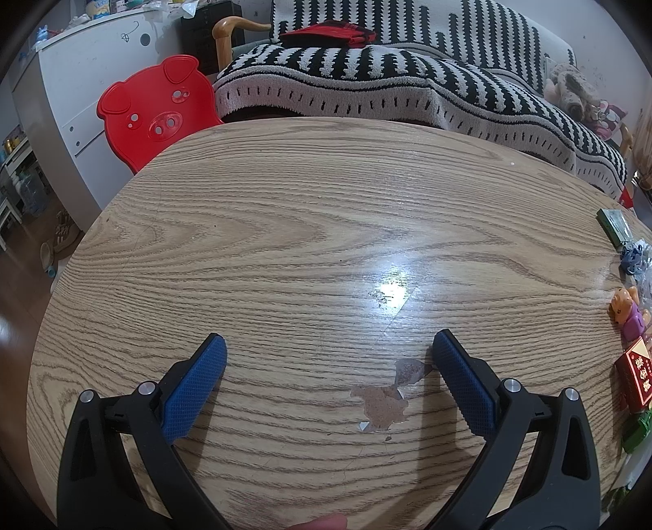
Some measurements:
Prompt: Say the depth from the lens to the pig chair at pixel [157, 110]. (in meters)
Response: Around 0.453 m

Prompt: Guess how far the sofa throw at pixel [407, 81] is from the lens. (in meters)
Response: Around 0.491 m

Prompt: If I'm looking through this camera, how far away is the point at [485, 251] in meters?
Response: Around 0.148 m

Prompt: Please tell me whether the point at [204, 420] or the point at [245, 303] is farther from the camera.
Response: The point at [245, 303]

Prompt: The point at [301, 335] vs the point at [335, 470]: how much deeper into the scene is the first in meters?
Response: Around 0.039 m

